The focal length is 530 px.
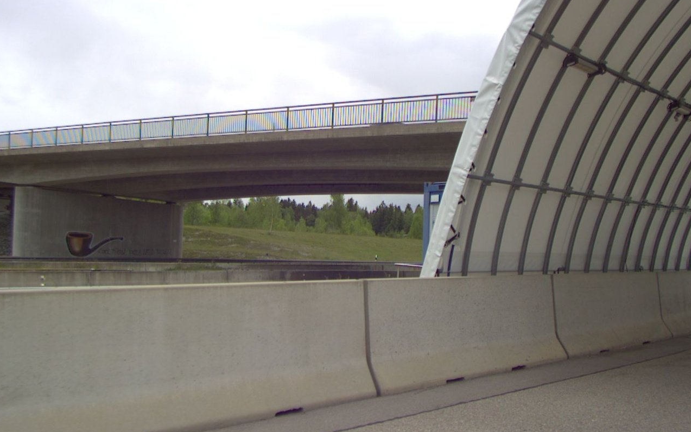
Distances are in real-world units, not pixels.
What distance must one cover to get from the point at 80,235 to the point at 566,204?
129 feet

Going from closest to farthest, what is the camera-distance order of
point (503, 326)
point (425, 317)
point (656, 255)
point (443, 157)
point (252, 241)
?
point (425, 317) → point (503, 326) → point (656, 255) → point (443, 157) → point (252, 241)

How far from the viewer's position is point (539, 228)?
8708 mm

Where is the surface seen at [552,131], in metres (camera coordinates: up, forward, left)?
(1.18, 8.05, -3.01)

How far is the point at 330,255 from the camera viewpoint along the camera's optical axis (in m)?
62.3

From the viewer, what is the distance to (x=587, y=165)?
353 inches

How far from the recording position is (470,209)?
24.5 feet

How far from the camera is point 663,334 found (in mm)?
9521

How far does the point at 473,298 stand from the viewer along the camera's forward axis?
666cm

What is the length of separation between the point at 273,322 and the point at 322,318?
1.79 ft

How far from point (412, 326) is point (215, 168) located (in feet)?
87.3

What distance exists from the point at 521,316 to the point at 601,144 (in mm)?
3481

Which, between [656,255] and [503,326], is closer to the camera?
[503,326]

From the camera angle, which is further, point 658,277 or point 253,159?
point 253,159

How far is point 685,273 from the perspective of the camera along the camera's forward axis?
1094 cm

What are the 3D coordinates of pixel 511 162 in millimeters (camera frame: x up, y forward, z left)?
(717, 7689, -2317)

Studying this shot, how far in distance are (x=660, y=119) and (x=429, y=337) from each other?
21.5ft

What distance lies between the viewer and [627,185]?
1009cm

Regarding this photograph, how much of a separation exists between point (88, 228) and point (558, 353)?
132 ft

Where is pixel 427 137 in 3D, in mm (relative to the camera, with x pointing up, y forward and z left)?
(3390, 24415, -3644)

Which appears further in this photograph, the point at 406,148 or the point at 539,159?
the point at 406,148

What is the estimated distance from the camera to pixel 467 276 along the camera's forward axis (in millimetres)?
7755

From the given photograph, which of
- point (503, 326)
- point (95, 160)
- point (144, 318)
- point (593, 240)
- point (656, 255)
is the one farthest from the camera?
point (95, 160)
